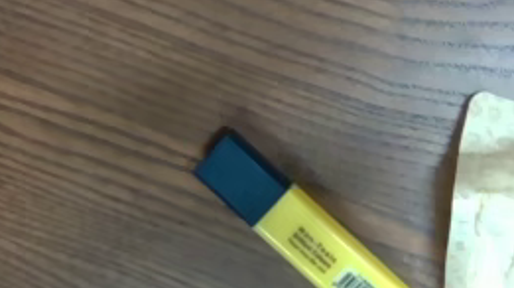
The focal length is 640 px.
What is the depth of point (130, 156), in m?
0.272
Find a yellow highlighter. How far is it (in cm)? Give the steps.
Location: (249, 184)
Edge pixels: (295, 268), (337, 221)
Size in the image = √((337 − 295)² + (268 − 221)²) = 63 px
Physical size ≈ 2.5 cm
Distance = focal length × physical size ÷ size in the image = 640 × 2.5 ÷ 63 = 25.4 cm
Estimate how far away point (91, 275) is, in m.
0.281
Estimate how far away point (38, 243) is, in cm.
28.1
